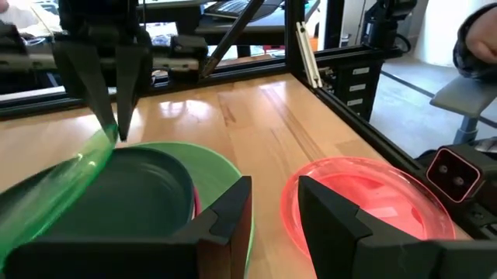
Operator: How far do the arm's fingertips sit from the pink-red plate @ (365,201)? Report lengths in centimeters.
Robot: Something like 20 cm.
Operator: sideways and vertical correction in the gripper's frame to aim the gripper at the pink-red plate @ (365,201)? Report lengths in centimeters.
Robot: It's 11 cm to the right and 10 cm down.
